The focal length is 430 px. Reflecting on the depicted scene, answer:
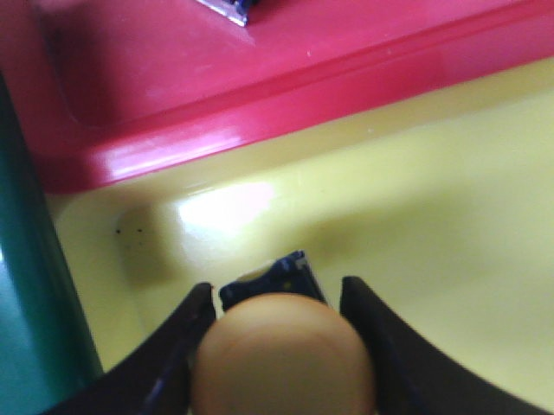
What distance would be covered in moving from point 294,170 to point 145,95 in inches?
2.73

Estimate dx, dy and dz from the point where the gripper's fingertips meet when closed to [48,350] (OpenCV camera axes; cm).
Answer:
(-6.6, 1.1, 0.4)

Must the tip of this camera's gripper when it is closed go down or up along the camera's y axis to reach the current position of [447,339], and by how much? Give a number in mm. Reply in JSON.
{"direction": "down", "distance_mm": 28}

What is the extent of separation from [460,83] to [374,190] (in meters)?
0.054

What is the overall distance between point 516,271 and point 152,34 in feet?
0.585

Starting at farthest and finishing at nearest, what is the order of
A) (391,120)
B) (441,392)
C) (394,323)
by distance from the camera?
(391,120), (394,323), (441,392)

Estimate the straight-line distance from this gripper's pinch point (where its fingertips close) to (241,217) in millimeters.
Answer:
71

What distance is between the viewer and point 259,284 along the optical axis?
0.419ft

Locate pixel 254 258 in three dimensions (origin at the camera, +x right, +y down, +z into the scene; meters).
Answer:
(-0.008, 0.027, 0.183)

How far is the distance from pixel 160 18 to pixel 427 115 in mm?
114

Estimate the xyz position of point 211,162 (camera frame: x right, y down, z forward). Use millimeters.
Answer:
(-25, -14, 169)

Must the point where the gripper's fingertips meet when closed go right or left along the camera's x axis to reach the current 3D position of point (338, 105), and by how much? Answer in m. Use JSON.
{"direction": "right", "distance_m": 0.019}

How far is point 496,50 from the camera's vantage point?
0.138m

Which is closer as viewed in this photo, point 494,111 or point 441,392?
point 441,392

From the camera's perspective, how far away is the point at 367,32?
0.169 meters

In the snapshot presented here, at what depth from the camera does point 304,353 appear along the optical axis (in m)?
0.086

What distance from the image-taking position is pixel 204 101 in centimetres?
17.1

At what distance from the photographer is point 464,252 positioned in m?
0.178

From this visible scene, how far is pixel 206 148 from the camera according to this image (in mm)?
149

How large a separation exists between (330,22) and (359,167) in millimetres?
59

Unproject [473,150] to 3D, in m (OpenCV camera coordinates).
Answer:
(0.081, -0.019, 0.173)

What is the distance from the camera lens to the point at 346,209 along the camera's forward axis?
17.9 centimetres

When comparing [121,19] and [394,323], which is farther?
[121,19]

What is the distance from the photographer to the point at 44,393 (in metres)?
0.120

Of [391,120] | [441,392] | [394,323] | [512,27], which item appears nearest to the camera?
[441,392]

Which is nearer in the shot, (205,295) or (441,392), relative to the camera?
(441,392)

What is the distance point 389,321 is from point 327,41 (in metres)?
0.120
